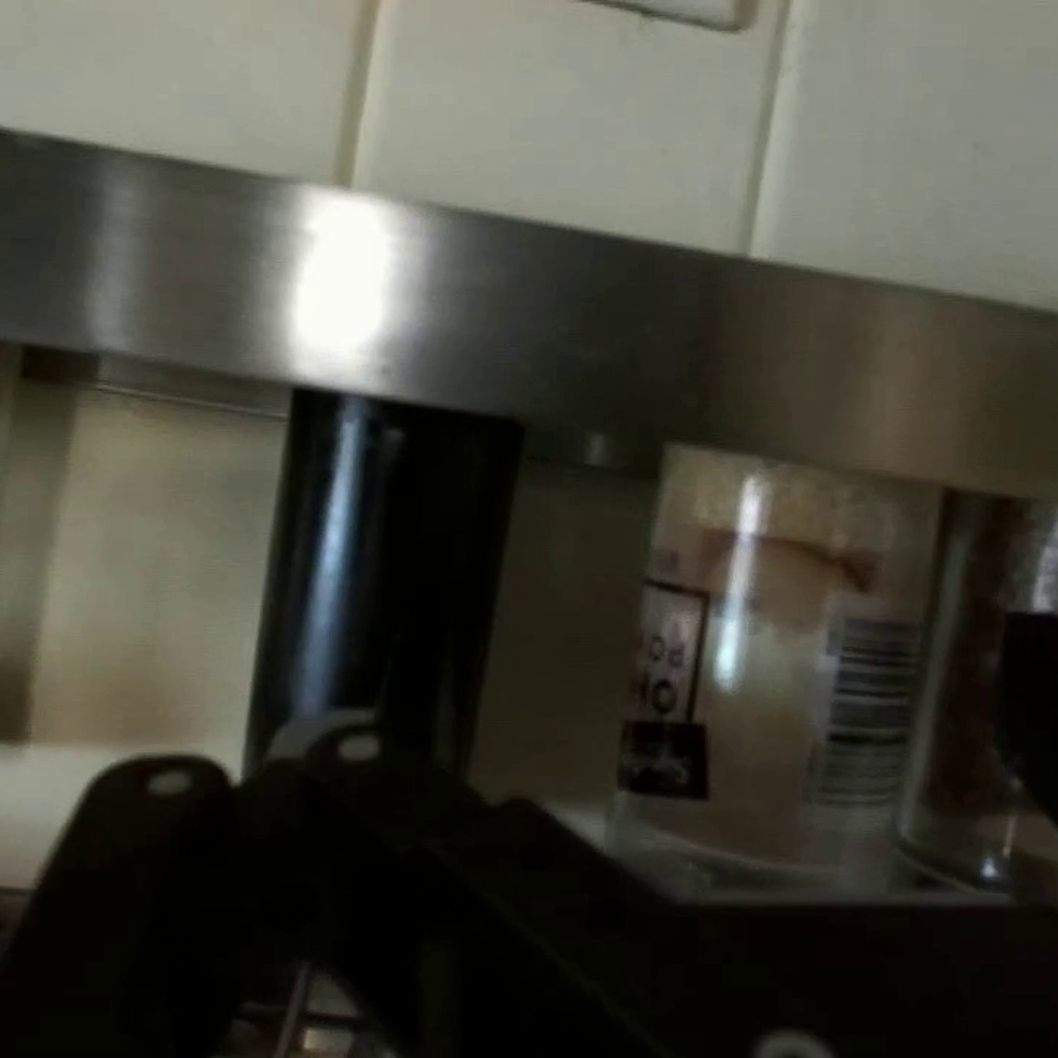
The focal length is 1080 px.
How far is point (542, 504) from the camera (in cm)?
22.4
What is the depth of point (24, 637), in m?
0.22
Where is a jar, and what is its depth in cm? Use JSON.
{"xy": [794, 545], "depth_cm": 15.3}
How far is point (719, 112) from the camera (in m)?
0.22
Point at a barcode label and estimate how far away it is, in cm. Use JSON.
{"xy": [858, 754], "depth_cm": 15.7}
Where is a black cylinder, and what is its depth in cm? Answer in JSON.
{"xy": [396, 472], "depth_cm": 17.0}
